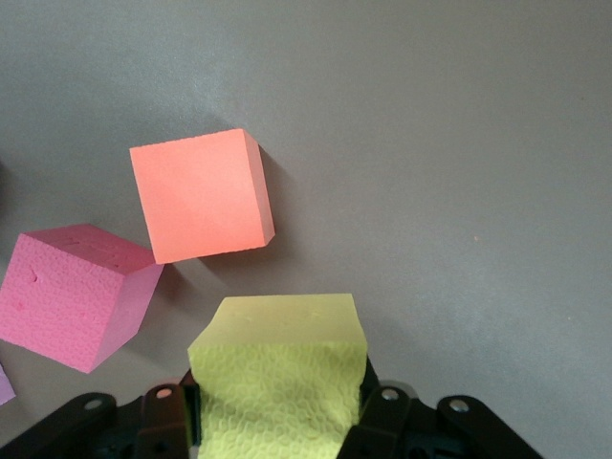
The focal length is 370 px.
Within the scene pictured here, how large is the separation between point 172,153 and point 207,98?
0.074 meters

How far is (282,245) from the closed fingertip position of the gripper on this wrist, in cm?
10.4

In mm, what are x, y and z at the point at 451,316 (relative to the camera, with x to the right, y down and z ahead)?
(100, 58, 258)

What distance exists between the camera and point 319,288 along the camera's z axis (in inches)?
10.08

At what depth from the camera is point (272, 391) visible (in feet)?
0.410

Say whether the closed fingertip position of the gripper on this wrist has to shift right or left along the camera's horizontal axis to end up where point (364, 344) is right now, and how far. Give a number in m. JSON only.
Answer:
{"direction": "right", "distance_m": 0.029}

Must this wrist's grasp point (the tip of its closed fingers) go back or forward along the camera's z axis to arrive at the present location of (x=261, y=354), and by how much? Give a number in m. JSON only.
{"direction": "back", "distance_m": 0.040}

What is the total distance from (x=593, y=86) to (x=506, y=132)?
64 millimetres

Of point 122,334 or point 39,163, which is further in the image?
point 39,163

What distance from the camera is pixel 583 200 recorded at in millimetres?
250

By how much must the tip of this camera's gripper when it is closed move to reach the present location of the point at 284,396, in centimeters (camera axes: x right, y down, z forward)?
(0.2, -0.7, -3.9)

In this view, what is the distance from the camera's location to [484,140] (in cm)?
24.7

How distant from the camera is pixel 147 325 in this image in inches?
10.17

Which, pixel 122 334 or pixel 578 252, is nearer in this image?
pixel 122 334

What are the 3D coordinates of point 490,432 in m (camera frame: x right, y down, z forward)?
(0.047, 0.052, 0.095)

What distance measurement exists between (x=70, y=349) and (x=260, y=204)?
0.424ft

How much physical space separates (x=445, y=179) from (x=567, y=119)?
0.296 feet

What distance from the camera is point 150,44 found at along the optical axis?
0.241 metres

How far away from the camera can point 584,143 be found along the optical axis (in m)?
0.247

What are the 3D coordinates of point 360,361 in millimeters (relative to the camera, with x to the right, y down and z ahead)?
(17, 43, 124)

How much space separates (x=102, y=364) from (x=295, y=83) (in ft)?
0.777

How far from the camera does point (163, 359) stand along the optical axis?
26.0 cm

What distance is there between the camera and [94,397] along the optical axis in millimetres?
110

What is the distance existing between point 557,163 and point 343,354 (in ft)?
0.715
